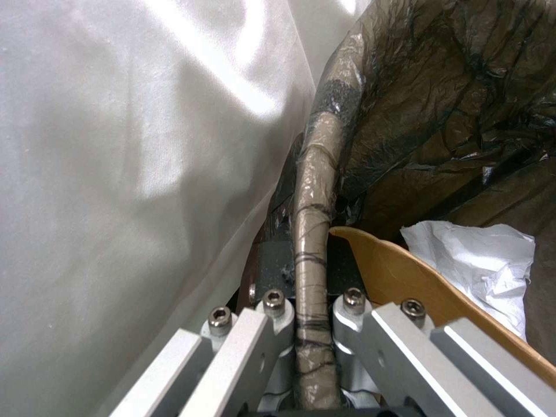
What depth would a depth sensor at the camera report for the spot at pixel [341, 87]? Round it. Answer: 13 cm.
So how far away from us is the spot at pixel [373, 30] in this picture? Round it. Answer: It's about 14 cm away.
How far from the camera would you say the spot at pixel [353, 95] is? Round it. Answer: The camera is 13 cm from the spot at pixel [353, 95].
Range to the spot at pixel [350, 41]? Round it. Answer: The spot at pixel [350, 41] sits about 14 cm away.
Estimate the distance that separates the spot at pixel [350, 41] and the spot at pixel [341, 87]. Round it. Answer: Just about 2 cm.
